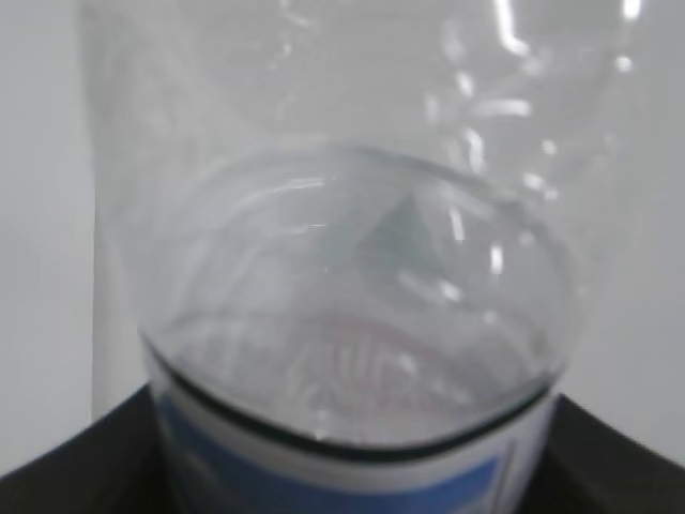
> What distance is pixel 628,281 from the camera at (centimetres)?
I'd say 36.5 cm.
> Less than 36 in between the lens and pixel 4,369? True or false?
true
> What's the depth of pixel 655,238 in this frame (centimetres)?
The depth is 36.9 cm.
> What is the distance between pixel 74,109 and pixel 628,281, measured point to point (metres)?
0.530 m or so.
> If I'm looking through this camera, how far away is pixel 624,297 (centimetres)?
Somewhere near 36.2 cm.
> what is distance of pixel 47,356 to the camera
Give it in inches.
Close to 16.4 in.
